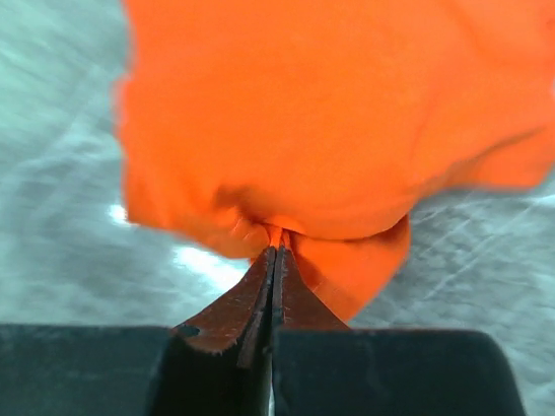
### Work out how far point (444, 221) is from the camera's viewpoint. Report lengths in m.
0.210

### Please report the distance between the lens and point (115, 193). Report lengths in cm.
24.4

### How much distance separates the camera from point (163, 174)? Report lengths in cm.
15.9

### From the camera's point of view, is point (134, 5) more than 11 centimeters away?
yes

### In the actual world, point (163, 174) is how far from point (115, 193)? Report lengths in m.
0.101

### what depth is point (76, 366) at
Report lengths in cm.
3.3

